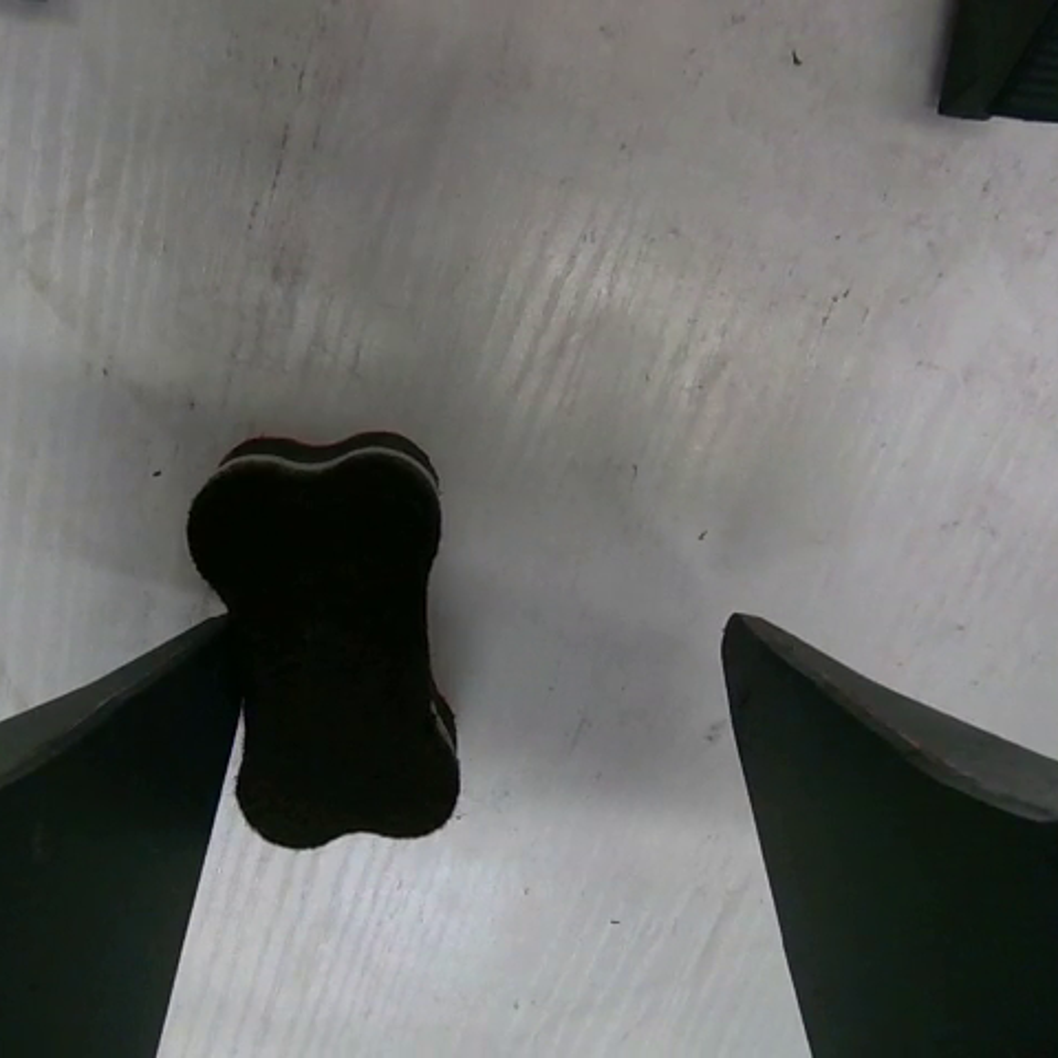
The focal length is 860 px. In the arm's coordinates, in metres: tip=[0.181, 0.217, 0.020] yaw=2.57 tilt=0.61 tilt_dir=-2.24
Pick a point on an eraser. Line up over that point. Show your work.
Eraser: at (322, 642)
Going straight down, the gripper lands at: (477, 616)
Offset right in the picture ≈ -0.026 m
Offset up in the picture ≈ 0.002 m
Picture right, in the arm's axes = (cos(yaw), sin(yaw)) = (cos(2.57), sin(2.57)) = (-0.841, 0.541)
Picture up, in the arm's axes = (-sin(yaw), cos(yaw)) = (-0.541, -0.841)
Move = offset right × picture right + offset up × picture up = -0.026 × (-0.841, 0.541) + 0.002 × (-0.541, -0.841) = (0.021, -0.016) m
New position = tip + move = (0.181, 0.217) + (0.021, -0.016) = (0.202, 0.201) m
Length of the move = √(0.021² + (-0.016)²) = 0.026 m
Lined up before the move (within 0.02 m)? 0.026 ≥ 0.02, so no
